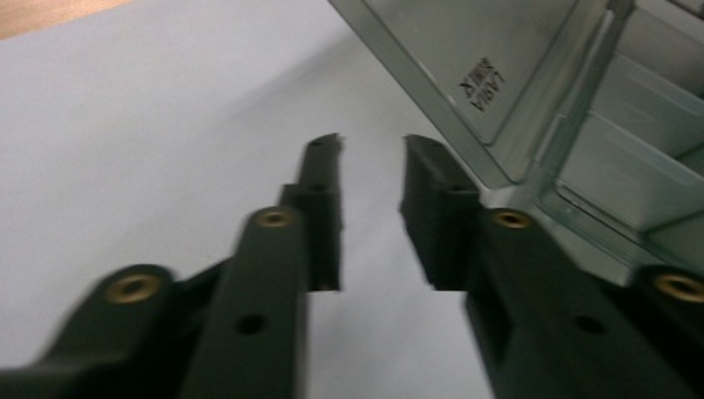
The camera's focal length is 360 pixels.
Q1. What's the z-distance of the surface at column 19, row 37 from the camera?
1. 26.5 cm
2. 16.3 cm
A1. 2. 16.3 cm

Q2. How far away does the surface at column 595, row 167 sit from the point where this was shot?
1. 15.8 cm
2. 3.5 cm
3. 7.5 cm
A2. 1. 15.8 cm

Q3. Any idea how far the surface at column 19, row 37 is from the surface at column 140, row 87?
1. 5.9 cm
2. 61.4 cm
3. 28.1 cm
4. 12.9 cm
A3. 1. 5.9 cm

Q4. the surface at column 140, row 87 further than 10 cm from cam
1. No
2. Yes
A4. 2. Yes

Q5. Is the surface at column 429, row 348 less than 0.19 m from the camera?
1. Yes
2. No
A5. 1. Yes

